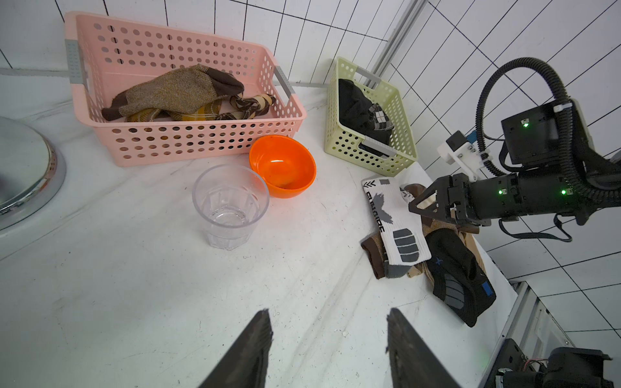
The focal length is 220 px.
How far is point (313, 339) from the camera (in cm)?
29.4
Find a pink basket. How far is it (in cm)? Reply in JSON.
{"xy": [119, 53], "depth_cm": 35.6}
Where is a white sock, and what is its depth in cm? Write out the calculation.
Pixel: (399, 224)
Edge pixels: (382, 177), (413, 265)
Apparent size = sqrt((413 - 382)^2 + (265 - 177)^2) = 93 px
Actual size ≈ 18.9 cm
Distance from the camera = focal length * actual size / apparent size = 220 * 18.9 / 93 = 44.7 cm
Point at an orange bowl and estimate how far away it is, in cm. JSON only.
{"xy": [281, 159], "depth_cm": 39.8}
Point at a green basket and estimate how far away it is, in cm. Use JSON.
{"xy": [343, 139], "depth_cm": 45.6}
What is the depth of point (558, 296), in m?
0.517
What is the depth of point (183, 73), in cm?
31.4
